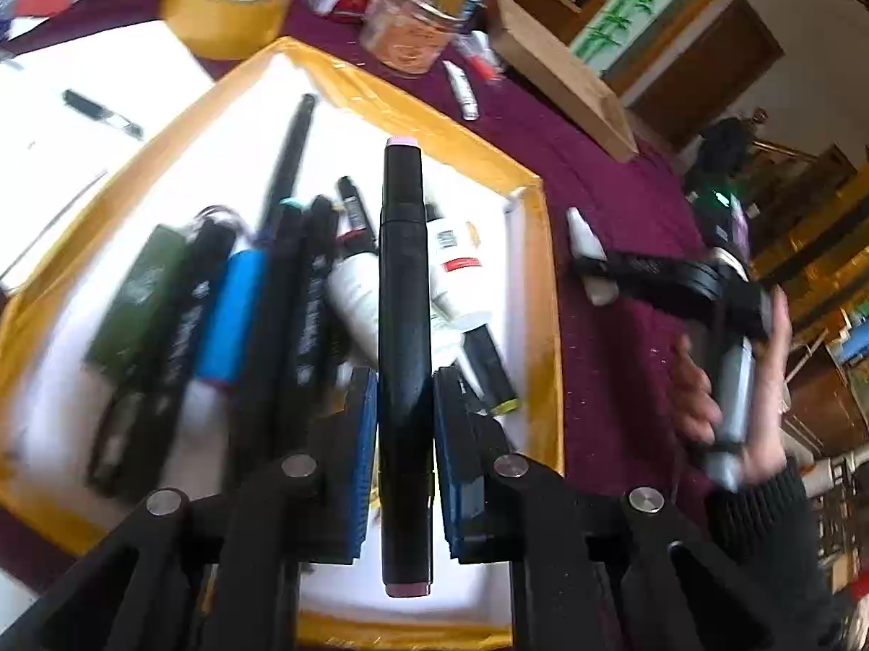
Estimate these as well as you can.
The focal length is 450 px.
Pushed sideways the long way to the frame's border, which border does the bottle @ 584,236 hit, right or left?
Left.
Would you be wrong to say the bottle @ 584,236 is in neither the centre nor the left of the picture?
No.
